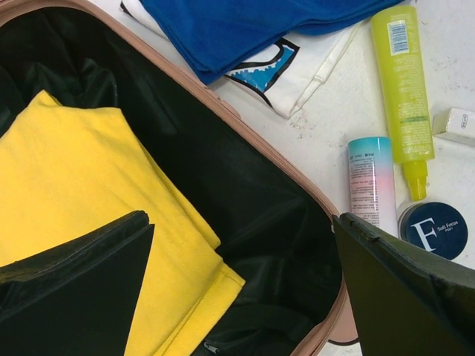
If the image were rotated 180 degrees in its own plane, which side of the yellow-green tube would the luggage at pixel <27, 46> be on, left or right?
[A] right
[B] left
A

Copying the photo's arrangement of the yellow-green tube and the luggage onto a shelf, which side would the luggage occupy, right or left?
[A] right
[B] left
B

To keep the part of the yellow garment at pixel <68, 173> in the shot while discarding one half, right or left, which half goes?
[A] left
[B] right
B

